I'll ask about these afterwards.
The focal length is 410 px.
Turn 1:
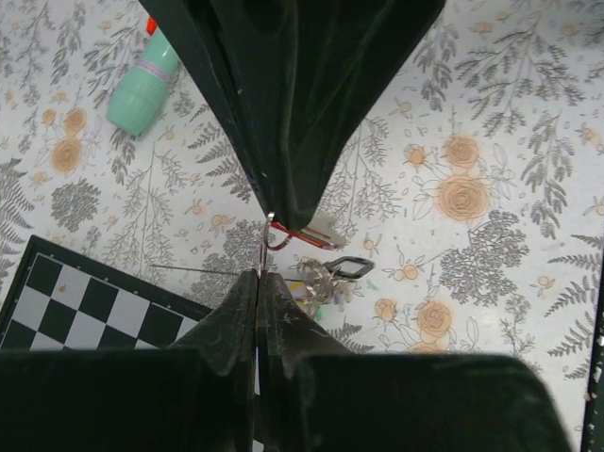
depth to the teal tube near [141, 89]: 38.8 cm
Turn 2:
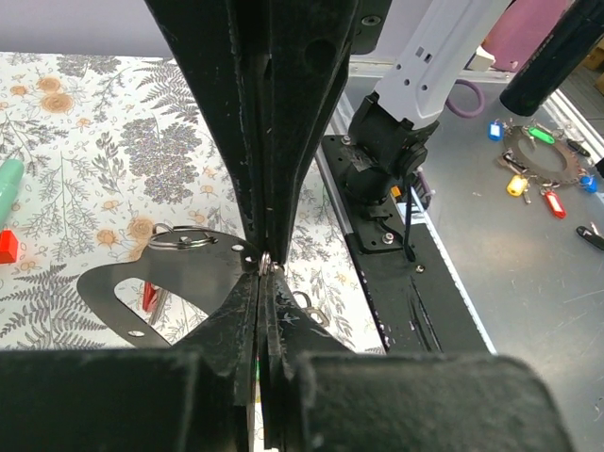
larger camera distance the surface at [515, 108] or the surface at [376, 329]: the surface at [515, 108]
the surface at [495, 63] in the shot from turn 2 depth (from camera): 86.2 cm
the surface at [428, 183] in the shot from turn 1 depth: 36.7 cm
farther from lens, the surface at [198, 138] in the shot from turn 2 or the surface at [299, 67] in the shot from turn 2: the surface at [198, 138] in the shot from turn 2
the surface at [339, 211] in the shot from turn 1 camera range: 37.6 cm
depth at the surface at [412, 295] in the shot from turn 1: 35.3 cm
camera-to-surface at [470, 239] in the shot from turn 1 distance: 35.3 cm
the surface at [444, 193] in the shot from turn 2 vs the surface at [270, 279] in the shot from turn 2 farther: the surface at [444, 193] in the shot from turn 2
